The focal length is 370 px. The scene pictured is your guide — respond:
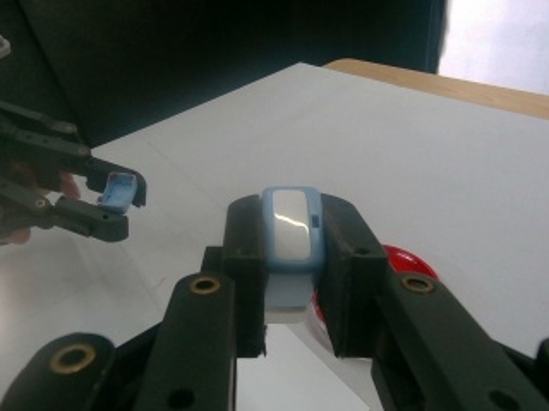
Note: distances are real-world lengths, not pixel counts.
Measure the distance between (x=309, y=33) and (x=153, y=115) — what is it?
23.45 inches

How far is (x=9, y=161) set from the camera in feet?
0.737

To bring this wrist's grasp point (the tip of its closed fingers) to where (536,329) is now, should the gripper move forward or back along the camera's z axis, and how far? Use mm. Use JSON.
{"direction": "forward", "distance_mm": 97}

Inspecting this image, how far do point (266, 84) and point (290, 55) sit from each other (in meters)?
0.803

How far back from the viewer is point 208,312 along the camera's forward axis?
0.205 feet

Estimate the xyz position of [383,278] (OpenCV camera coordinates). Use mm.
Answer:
(21, 14, 75)

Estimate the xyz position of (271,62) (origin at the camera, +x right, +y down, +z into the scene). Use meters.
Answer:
(-0.010, -0.487, 1.266)

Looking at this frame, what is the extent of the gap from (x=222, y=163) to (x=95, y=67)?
2.800 ft

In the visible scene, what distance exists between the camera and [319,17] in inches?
49.63

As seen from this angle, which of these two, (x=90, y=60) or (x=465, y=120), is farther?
(x=90, y=60)

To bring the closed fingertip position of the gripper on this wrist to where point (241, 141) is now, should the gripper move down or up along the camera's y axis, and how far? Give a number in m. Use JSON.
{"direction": "up", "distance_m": 0.081}

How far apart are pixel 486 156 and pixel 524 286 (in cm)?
14.8

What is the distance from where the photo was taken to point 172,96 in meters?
1.166

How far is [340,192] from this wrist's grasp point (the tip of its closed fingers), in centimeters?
22.5

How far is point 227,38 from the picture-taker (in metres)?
1.159

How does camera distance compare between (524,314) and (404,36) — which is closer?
(524,314)

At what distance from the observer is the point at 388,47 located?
137.3 cm

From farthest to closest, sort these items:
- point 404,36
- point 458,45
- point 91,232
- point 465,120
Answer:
point 458,45, point 404,36, point 465,120, point 91,232

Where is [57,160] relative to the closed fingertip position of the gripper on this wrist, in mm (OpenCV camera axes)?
(-139, -35, 113)

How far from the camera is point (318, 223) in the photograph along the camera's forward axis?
0.090 metres

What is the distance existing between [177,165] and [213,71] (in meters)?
0.875

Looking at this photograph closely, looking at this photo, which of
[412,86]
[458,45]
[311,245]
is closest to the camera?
[311,245]

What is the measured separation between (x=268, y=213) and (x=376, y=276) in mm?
30

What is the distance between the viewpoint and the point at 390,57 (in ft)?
4.565

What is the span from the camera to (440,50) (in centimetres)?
154.2

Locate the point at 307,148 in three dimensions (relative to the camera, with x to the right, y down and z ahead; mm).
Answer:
(35, -61, 398)

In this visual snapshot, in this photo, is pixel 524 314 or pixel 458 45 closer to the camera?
pixel 524 314
